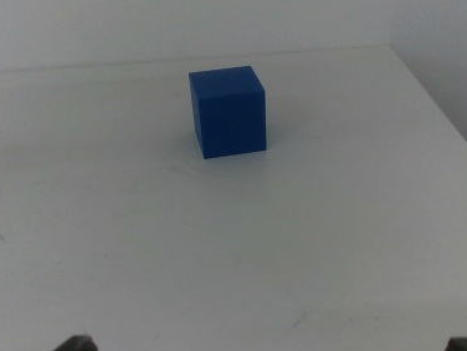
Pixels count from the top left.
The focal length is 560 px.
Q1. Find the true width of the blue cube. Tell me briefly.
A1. It's about 5.4 centimetres across.

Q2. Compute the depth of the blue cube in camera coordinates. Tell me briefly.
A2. I'd estimate 42.8 centimetres.

